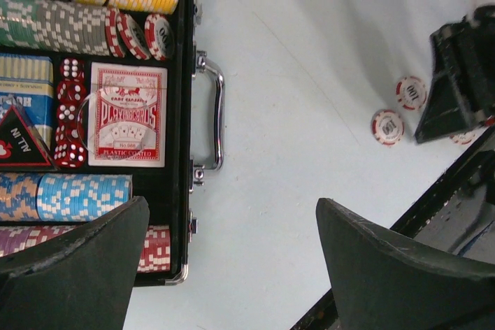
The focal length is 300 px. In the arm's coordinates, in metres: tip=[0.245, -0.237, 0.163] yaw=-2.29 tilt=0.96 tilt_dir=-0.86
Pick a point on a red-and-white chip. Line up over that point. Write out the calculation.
Red-and-white chip: pixel (387, 122)
Where the gripper would land: (201, 195)
Offset right in the picture ≈ 0.213 m
Offset up in the picture ≈ 0.082 m
Picture right, in the arm's axes = (cos(yaw), sin(yaw)) = (cos(-2.29), sin(-2.29)) = (-0.659, -0.752)
Picture up, in the arm's axes = (-sin(yaw), cos(yaw)) = (0.752, -0.659)
Move = offset right × picture right + offset up × picture up = 0.213 × (-0.659, -0.752) + 0.082 × (0.752, -0.659) = (-0.079, -0.214) m
Goal = tip + move = (0.245, -0.237) + (-0.079, -0.214) = (0.166, -0.451) m
Distance to move = √((-0.079)² + (-0.214)²) = 0.228 m
Lined up before the move (within 0.02 m)? 0.228 ≥ 0.02, so no
